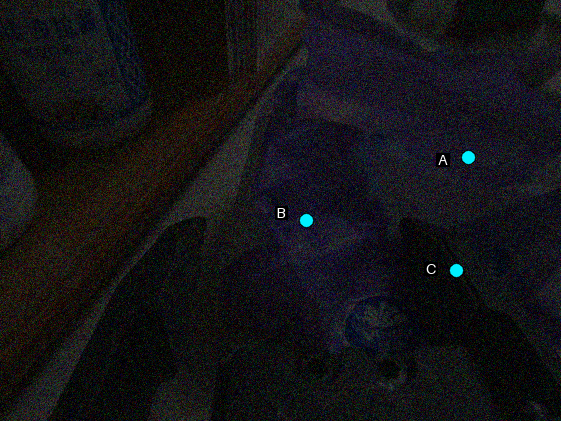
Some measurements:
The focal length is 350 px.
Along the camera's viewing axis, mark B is 108 millimetres out.
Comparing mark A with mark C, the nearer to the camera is mark C.
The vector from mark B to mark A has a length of 65 millimetres.
